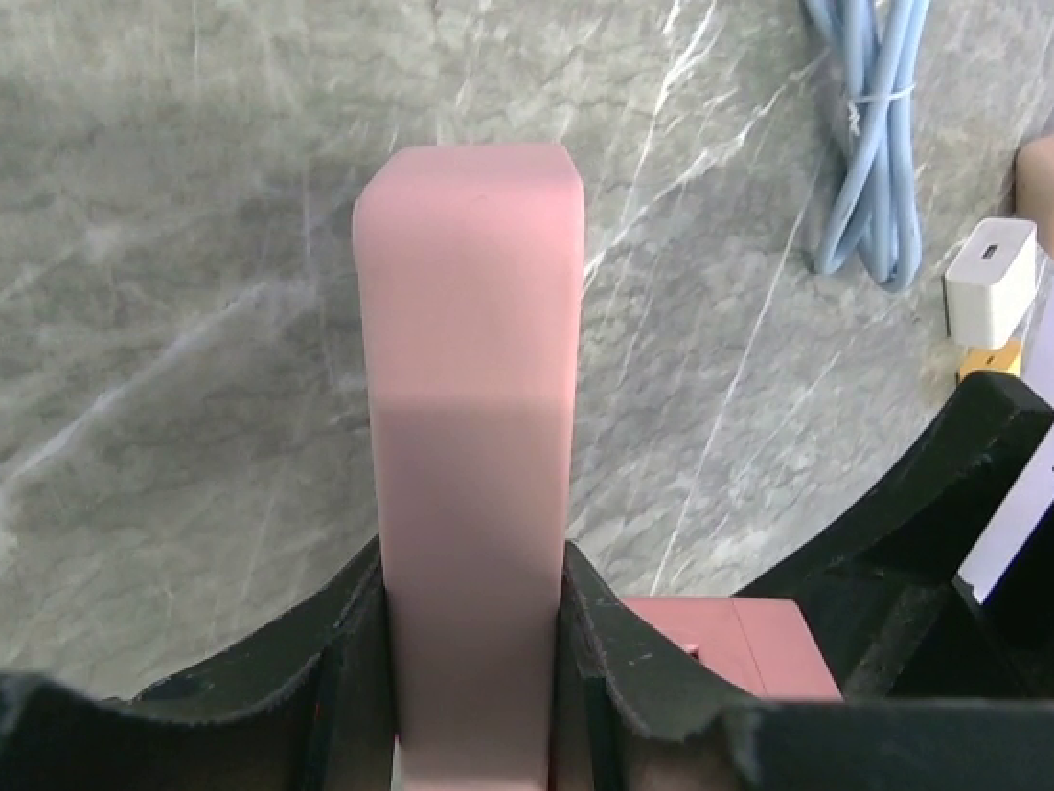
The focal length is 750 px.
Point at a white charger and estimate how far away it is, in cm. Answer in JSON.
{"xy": [989, 276], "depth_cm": 42.4}
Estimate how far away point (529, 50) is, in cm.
20.6
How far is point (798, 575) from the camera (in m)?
0.180
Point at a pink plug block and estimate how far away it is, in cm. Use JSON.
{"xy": [466, 230], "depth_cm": 8.9}
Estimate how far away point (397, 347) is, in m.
0.095
